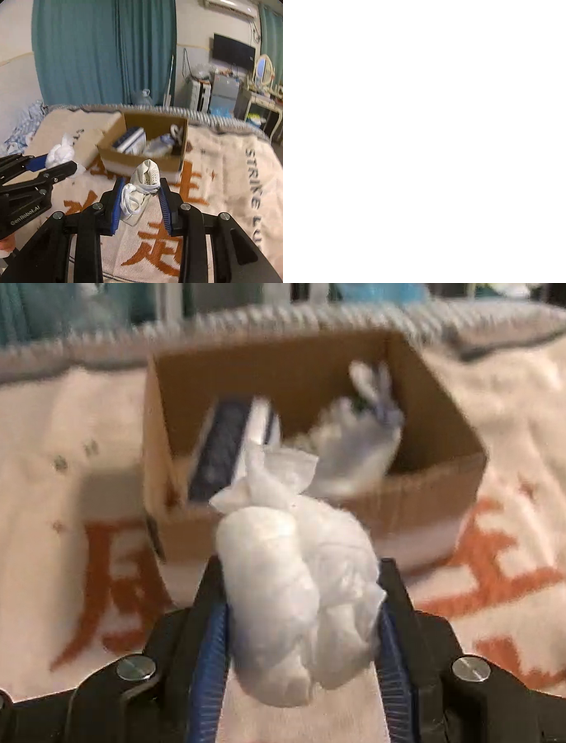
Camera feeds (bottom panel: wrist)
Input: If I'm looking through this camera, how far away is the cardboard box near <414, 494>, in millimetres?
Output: It's roughly 299mm from the lens.
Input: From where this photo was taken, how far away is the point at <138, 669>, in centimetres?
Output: 8.4cm from the camera.
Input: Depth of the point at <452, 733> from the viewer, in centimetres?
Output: 7.4cm, roughly.
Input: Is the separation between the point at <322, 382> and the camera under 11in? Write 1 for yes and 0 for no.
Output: 0
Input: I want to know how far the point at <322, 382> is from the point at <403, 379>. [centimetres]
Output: roughly 7.4cm
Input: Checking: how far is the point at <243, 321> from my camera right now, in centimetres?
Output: It's about 62.0cm away.
